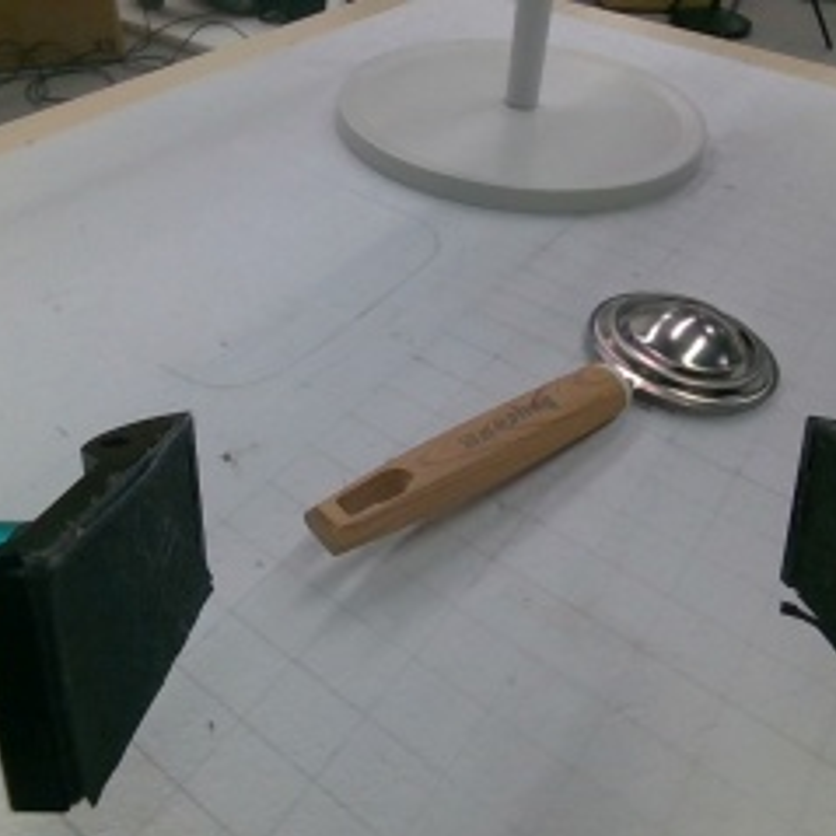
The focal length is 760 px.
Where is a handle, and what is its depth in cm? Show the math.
Pixel: (515, 435)
Edges: (455, 427), (484, 486)
Size in the image = sqrt((484 - 455)**2 + (486 - 427)**2) = 66 px
Real size ~ 2.0 cm
Depth = focal length * real size / size in the image = 760 * 2.0 / 66 = 23.0 cm
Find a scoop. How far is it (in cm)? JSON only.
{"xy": [680, 355], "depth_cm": 28.5}
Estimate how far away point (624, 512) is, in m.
0.24
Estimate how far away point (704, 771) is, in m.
0.18
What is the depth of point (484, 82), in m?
0.45
